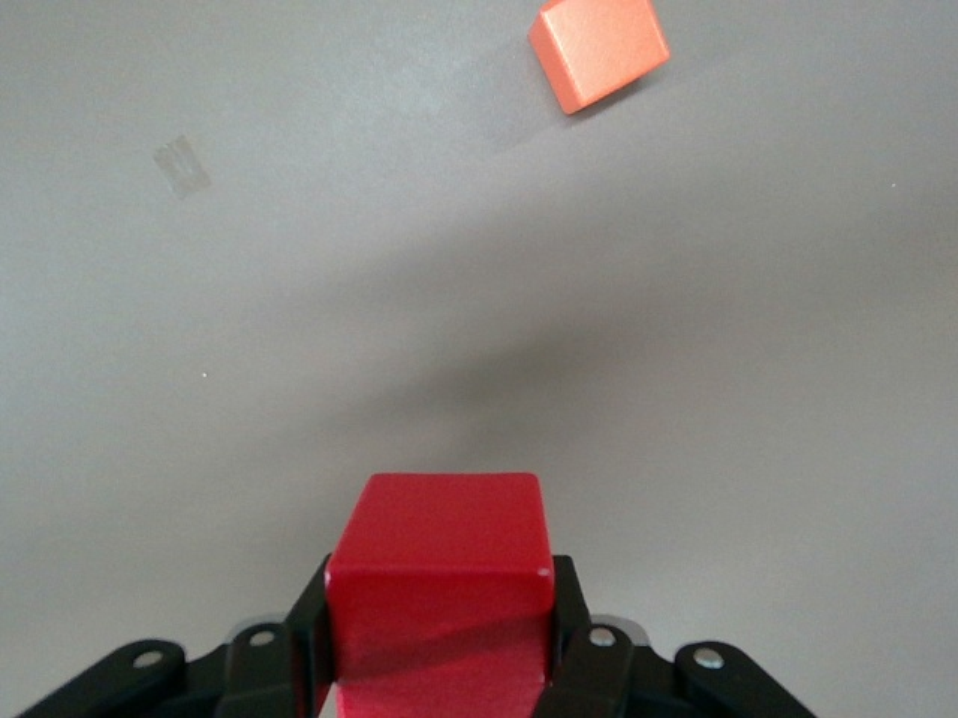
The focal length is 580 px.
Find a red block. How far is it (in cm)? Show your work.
Position in the image: (440, 590)
Opposite edges: (327, 596), (553, 596)
Size in pixels = 553 − 327 = 226 px
Real size ≈ 4.9 cm
Distance = focal length × real size / size in pixels = 580 × 4.9 / 226 = 12.6 cm
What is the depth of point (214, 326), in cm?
36.4
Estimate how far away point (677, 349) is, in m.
0.38
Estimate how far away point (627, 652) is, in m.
0.11
